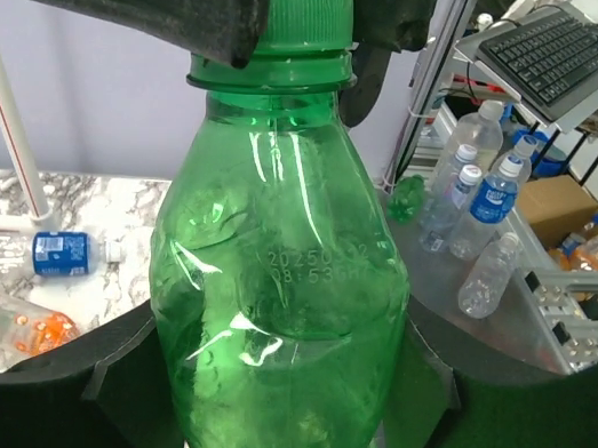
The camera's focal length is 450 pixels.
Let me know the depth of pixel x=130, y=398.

Approximately 8.4 centimetres.

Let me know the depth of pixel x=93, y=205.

Approximately 78.3 centimetres.

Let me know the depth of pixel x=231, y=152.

Approximately 8.1 centimetres.

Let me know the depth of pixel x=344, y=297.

Approximately 8.3 centimetres.

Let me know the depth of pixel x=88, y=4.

Approximately 7.8 centimetres.

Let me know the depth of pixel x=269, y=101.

Approximately 7.8 centimetres.

